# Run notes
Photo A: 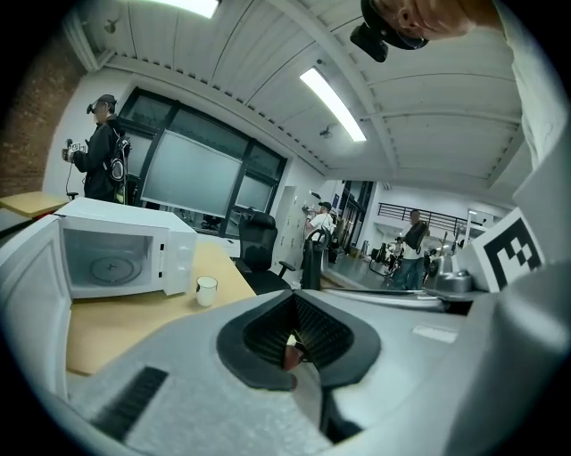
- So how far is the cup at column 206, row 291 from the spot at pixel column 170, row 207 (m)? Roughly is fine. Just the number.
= 2.5
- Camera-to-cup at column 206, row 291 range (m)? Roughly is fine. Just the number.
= 0.4
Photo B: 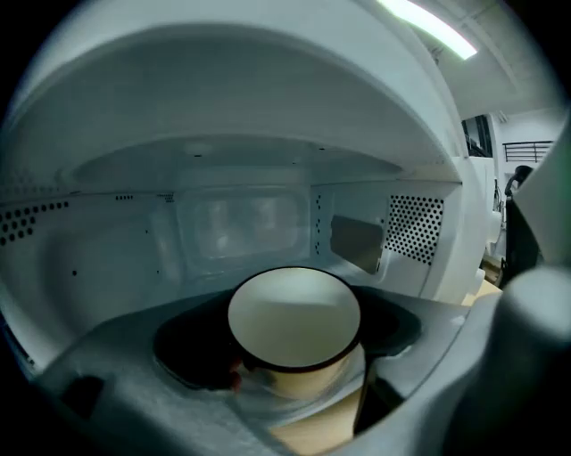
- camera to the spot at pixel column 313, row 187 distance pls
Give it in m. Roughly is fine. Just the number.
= 0.3
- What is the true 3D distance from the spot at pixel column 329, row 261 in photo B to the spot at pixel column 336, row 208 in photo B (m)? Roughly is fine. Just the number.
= 0.1
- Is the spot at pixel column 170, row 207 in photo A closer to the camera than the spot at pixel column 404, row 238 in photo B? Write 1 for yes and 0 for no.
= 0
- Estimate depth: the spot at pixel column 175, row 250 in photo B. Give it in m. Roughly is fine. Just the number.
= 0.2
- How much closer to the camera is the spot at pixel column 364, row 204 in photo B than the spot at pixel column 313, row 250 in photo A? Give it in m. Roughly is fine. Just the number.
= 0.6
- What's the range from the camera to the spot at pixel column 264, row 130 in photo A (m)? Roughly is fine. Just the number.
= 2.3
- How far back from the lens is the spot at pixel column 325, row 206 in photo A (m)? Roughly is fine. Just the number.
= 2.3
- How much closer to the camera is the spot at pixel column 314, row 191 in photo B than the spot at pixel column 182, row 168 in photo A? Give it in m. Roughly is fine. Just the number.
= 1.6
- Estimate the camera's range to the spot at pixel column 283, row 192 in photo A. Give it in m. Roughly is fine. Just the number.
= 2.9
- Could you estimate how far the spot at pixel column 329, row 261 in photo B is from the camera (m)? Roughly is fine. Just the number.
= 0.3
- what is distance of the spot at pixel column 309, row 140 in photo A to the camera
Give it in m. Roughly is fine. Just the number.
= 2.6
